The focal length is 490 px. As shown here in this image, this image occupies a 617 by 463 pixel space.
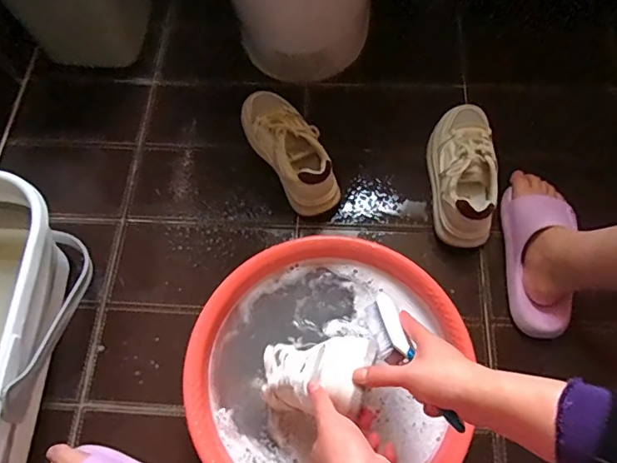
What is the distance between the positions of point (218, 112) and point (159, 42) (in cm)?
17.8

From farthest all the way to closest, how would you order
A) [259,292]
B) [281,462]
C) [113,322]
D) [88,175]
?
[88,175]
[113,322]
[259,292]
[281,462]

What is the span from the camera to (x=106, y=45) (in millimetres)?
956

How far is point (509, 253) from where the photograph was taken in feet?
2.54

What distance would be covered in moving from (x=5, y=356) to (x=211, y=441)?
25.7cm

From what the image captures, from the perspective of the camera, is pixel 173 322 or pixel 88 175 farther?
pixel 88 175

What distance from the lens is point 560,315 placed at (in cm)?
71.9

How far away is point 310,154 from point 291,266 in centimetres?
20.3

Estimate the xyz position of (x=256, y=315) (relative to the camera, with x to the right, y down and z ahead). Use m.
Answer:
(-0.073, 0.117, 0.678)

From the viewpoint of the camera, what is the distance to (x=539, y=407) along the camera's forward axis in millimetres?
377

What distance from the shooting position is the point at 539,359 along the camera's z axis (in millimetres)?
727

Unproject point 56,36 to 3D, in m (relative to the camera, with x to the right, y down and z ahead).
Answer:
(-0.476, -0.368, 0.918)

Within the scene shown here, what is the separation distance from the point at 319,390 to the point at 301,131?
443 millimetres

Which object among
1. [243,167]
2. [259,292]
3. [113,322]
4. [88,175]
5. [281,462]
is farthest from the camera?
[88,175]

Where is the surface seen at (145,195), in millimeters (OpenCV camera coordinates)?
(-289, -64, 862)

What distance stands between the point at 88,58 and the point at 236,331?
65.1 cm

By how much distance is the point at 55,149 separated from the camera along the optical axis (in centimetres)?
97.8

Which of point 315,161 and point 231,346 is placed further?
point 315,161

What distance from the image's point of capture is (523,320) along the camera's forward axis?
2.434 feet

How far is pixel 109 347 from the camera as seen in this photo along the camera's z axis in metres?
0.76

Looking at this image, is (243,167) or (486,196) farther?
(243,167)

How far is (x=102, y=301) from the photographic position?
0.78 meters

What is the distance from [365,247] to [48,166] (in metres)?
0.68
